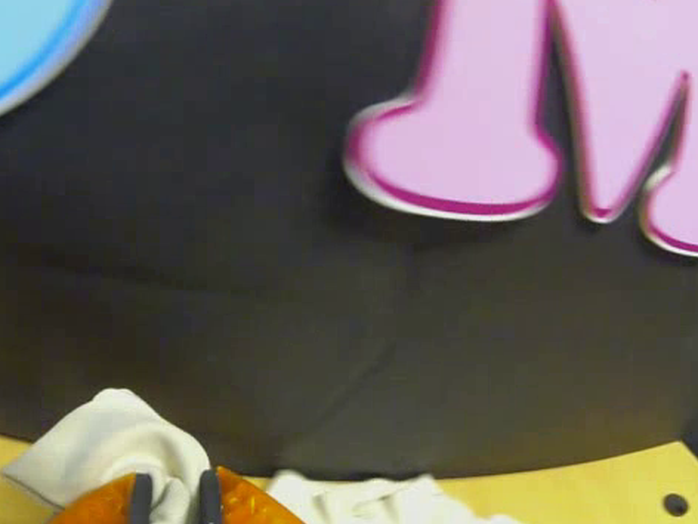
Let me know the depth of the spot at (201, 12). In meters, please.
0.195 meters

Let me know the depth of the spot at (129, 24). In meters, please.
0.186 meters

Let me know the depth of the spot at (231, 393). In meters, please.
0.305 meters

